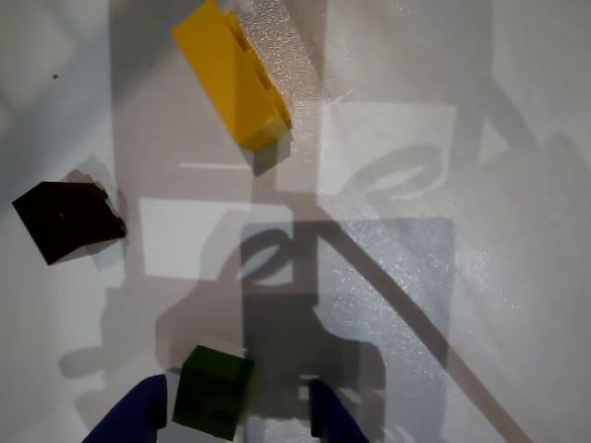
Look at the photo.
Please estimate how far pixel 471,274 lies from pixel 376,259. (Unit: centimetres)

Around 3.3 centimetres.

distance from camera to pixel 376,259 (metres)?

Approximately 0.116 metres.

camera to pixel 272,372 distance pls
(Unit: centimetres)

That's 12.7 centimetres.

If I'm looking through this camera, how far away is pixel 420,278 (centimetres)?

Looks like 11.5 centimetres.

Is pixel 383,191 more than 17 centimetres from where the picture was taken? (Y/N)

N

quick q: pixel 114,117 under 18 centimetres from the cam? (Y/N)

Y

